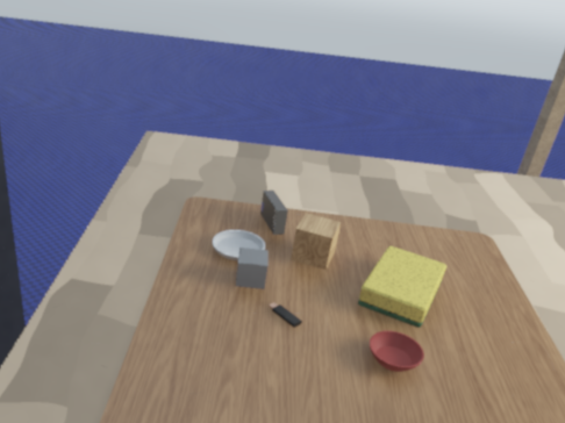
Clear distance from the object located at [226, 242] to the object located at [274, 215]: 0.030 meters
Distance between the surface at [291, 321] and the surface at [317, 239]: 0.122 meters
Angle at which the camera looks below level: 27°
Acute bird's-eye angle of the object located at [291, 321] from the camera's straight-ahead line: 48°
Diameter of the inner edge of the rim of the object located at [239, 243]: 0.058 meters
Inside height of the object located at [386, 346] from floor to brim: 0.012 meters
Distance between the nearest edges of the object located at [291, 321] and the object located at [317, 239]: 0.094 meters
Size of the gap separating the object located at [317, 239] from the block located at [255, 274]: 0.047 meters
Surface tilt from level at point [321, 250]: 90°
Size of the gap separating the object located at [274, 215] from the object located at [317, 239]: 0.027 meters
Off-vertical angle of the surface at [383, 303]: 1°
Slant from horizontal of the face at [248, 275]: 90°
